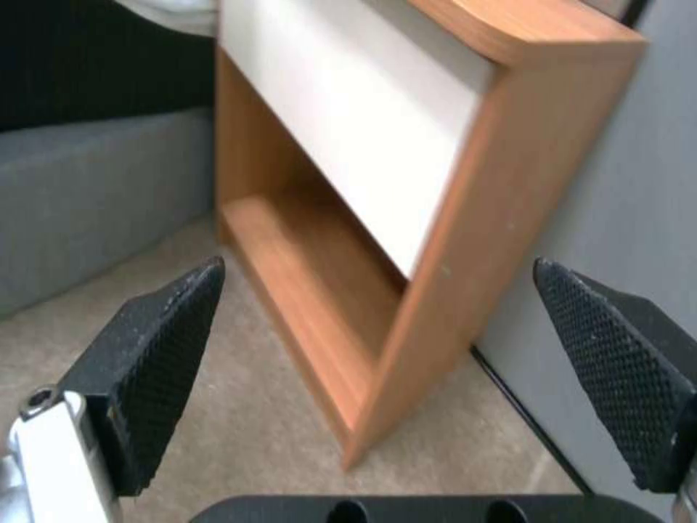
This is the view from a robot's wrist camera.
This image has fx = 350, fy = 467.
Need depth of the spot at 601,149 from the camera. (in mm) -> Close to 421 millimetres.
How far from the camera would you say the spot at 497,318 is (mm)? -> Somewhere near 580 millimetres.
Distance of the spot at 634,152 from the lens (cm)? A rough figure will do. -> Close to 40 centimetres.
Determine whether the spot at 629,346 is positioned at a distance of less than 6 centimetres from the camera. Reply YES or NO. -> NO
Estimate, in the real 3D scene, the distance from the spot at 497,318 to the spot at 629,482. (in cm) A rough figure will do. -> My estimate is 24 centimetres.
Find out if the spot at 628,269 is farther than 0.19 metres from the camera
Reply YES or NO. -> YES
